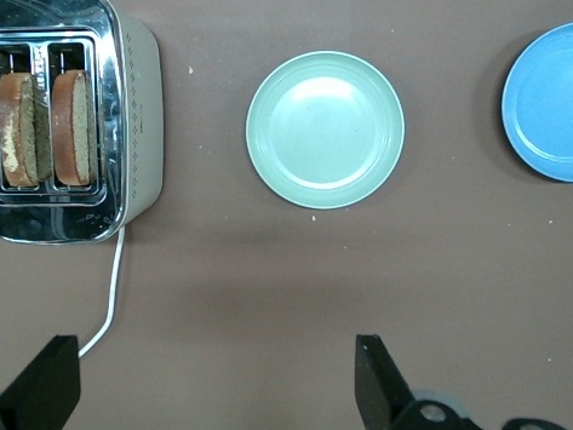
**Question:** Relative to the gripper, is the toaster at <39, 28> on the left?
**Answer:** yes

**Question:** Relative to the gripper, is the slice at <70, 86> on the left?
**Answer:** yes

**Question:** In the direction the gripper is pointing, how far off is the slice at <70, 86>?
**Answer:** 254 millimetres

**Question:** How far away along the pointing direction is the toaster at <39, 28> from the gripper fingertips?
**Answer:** 281 millimetres

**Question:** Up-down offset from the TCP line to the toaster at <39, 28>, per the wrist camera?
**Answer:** up by 167 millimetres

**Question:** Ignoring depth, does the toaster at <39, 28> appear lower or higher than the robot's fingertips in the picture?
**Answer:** higher

